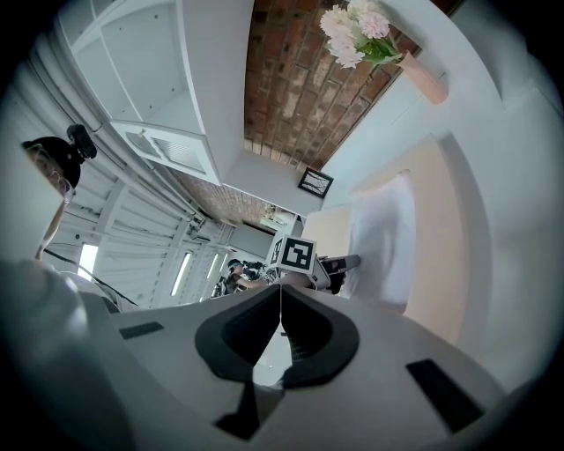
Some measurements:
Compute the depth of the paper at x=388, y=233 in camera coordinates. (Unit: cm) Looks like 23.1 cm.
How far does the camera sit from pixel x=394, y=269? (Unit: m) Roughly 0.188 m.
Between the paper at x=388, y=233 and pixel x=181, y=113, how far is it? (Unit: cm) Roughly 61.2 cm in a straight line.
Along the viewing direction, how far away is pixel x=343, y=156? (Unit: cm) 50.0 cm from the camera.
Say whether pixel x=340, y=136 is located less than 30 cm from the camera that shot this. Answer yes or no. no
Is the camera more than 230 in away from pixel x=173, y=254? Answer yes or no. no
